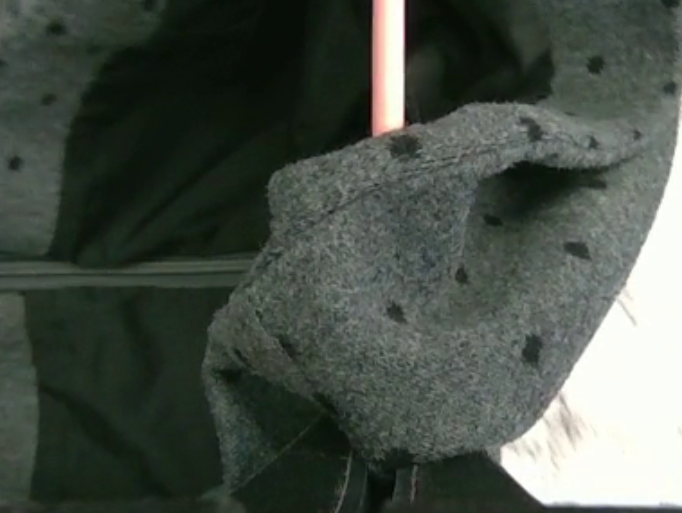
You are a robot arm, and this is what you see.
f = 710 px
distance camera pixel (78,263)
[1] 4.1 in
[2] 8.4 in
2

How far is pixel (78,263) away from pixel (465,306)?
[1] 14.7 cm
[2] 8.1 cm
1

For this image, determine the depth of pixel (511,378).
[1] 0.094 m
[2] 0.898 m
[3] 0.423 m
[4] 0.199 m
1

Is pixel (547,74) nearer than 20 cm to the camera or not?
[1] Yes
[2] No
1

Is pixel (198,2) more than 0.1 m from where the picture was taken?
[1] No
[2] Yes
2

